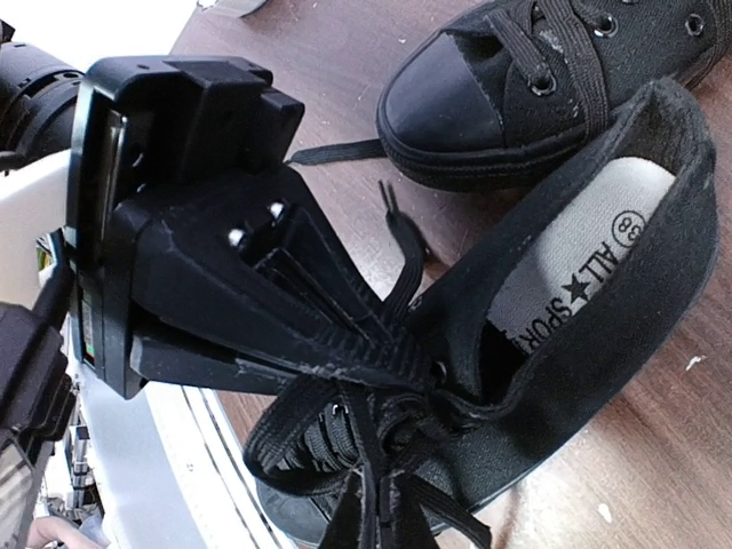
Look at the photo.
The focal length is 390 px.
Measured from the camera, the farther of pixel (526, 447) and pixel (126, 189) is pixel (526, 447).
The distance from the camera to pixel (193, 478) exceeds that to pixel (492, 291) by 19cm.
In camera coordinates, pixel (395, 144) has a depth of 15cm.
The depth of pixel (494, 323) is 14cm.
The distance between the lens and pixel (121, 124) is 7cm.
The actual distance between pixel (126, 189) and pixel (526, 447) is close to 14cm.
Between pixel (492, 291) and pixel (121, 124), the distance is 10cm.
